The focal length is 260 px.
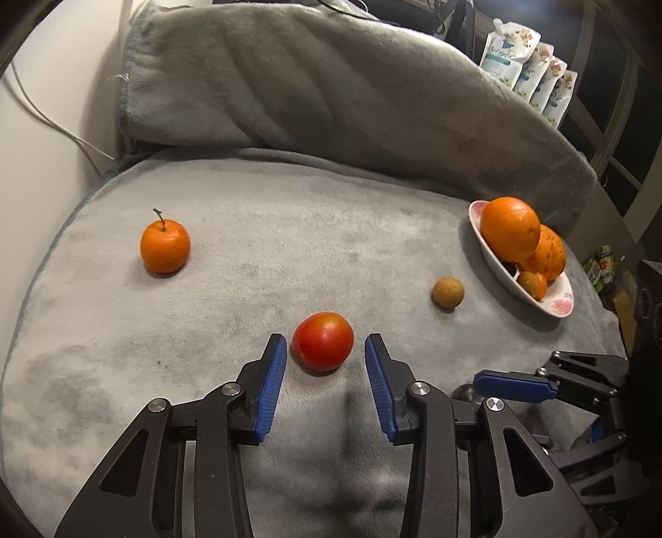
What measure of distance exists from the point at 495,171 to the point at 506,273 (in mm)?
202

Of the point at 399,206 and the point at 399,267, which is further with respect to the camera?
the point at 399,206

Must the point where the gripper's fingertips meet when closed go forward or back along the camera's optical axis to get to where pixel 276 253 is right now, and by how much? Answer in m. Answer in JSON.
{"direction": "forward", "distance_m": 0.052}

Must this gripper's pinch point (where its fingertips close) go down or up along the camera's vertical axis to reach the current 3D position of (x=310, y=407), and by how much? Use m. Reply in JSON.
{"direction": "down", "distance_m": 0.033}

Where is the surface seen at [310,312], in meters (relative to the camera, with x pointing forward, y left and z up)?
(0.158, 0.010, -0.023)

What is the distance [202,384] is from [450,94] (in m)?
0.343

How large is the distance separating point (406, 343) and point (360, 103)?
0.236m

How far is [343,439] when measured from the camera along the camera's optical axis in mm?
109

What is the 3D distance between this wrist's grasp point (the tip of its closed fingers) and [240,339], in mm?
49

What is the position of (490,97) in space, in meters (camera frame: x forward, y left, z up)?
(0.204, -0.200, 0.216)

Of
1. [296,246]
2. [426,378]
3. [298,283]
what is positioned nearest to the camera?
[426,378]

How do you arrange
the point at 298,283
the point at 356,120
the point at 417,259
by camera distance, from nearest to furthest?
the point at 298,283, the point at 417,259, the point at 356,120

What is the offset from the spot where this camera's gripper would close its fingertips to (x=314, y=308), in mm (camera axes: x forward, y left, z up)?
(30, 7, 14)

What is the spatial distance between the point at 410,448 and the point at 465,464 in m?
0.042

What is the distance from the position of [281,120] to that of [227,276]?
189 millimetres

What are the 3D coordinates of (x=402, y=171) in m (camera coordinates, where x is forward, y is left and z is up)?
(0.301, -0.099, 0.134)

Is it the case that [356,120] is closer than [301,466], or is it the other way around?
[301,466]

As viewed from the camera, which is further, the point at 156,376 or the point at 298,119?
the point at 298,119

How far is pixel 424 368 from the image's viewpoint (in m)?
0.146

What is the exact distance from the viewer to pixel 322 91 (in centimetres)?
21.2

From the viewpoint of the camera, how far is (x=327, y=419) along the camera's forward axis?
4.50 inches

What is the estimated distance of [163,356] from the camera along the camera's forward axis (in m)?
0.115

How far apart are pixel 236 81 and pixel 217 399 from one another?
0.931 ft

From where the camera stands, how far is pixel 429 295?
189mm

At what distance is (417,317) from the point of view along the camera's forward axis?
0.172 m

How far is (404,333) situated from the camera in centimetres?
16.1

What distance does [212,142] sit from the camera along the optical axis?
0.783ft
